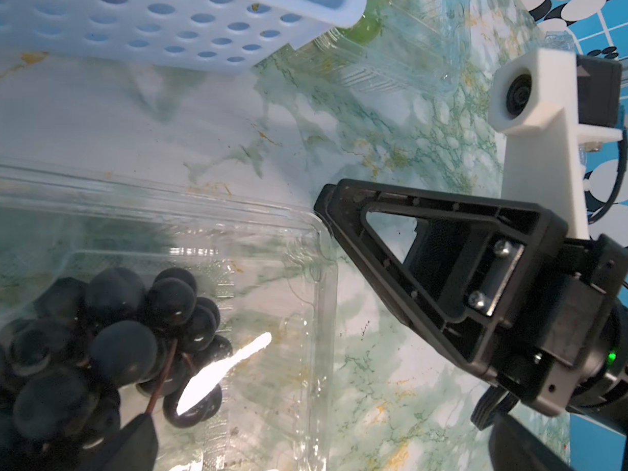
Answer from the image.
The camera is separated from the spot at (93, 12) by 11.2 cm.
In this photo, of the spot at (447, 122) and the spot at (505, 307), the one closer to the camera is the spot at (505, 307).
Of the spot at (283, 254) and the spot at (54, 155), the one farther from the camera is the spot at (283, 254).
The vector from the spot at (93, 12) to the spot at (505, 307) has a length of 17.4 cm.
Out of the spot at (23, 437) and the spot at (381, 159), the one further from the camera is the spot at (381, 159).
